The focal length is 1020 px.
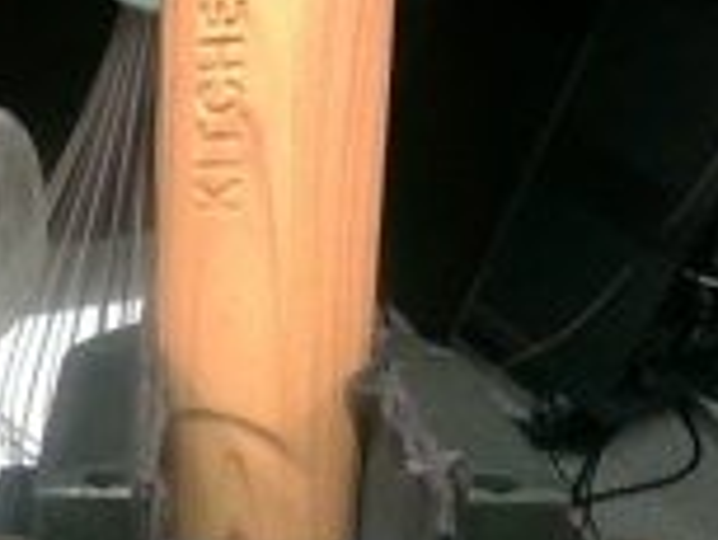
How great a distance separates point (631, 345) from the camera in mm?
1651

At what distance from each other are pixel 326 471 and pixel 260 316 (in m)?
0.017

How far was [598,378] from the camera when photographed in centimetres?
170.1

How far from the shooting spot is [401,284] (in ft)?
6.165

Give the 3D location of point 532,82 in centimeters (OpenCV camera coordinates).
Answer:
(24.9, -27.8, 165.6)

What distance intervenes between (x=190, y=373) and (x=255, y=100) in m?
0.027

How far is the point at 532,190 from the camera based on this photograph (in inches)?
67.29

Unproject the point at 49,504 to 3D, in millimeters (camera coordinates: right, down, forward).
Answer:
(-23, 17, 72)

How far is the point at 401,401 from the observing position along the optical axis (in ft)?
0.306

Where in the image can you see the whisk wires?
(86,270)

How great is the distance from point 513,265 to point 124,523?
1697mm

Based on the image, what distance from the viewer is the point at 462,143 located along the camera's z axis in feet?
5.741

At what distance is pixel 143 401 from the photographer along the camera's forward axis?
0.293ft

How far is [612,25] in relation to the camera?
5.148ft

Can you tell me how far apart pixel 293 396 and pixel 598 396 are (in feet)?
5.493
